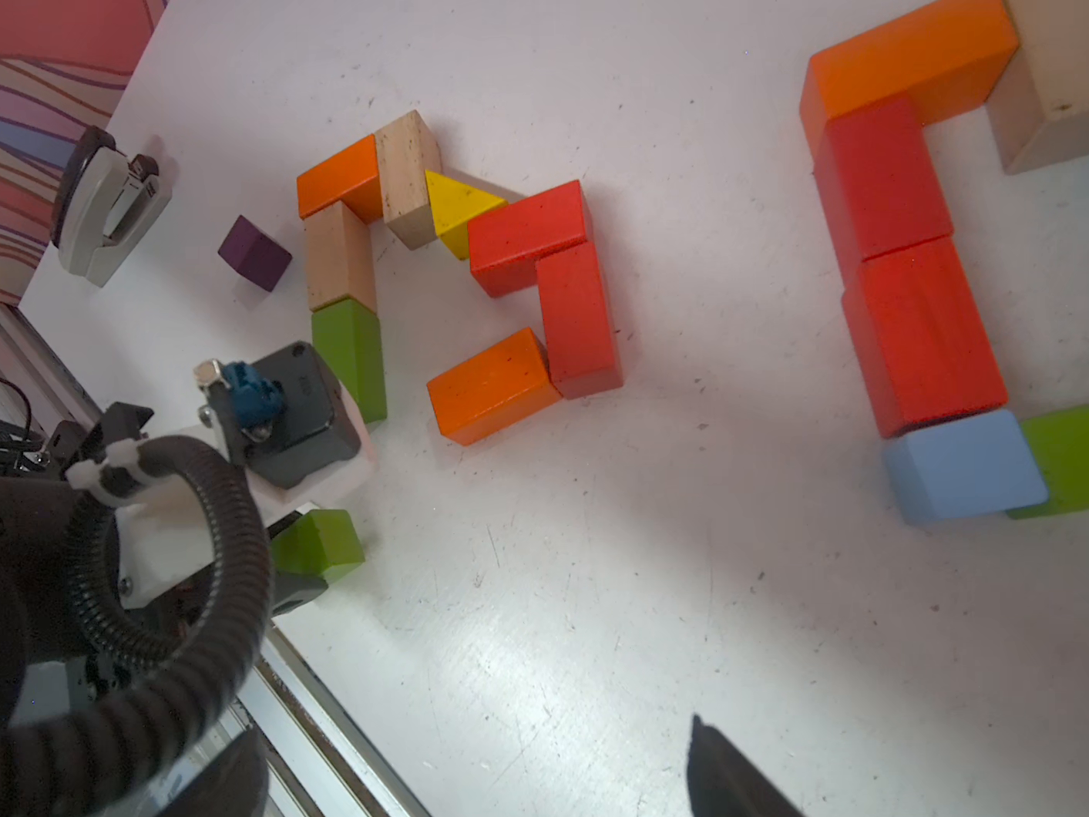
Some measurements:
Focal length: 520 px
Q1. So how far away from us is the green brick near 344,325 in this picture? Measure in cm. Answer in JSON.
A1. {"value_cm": 29.6}

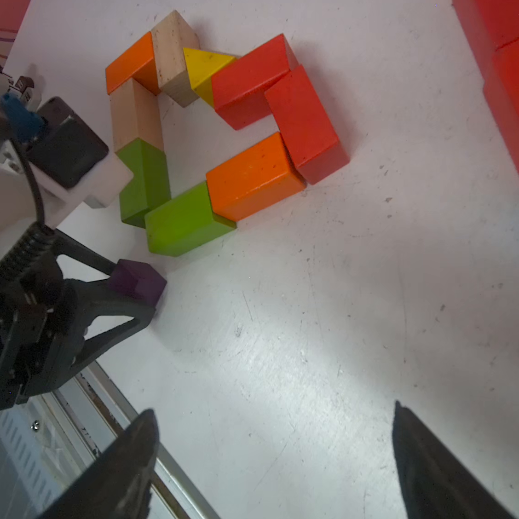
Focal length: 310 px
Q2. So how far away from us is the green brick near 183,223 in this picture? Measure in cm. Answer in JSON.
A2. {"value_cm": 22.4}

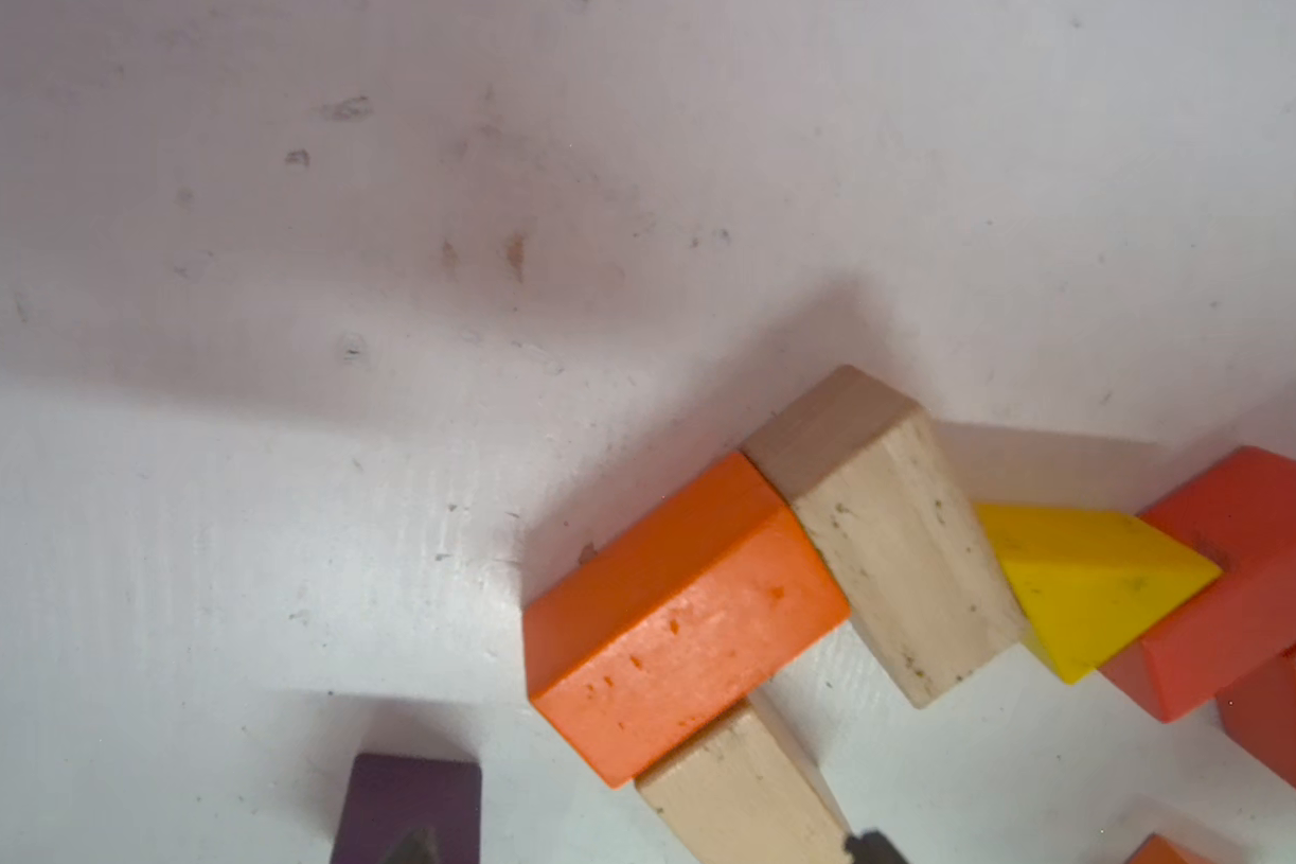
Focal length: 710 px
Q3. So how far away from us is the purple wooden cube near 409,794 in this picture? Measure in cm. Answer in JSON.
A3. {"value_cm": 15.7}

